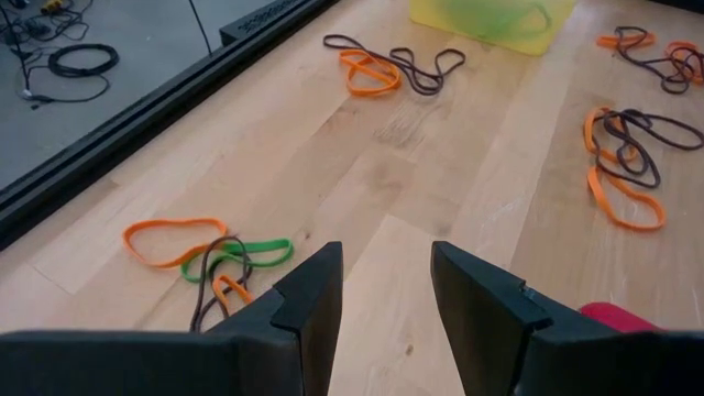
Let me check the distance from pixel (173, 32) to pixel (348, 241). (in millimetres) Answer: roughly 2181mm
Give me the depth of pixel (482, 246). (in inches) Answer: roughly 10.2in
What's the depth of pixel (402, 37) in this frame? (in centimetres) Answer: roughly 41.9cm
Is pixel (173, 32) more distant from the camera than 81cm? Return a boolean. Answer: true
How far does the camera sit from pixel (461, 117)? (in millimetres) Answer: roughly 341mm
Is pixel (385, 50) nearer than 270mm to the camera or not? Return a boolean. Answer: false
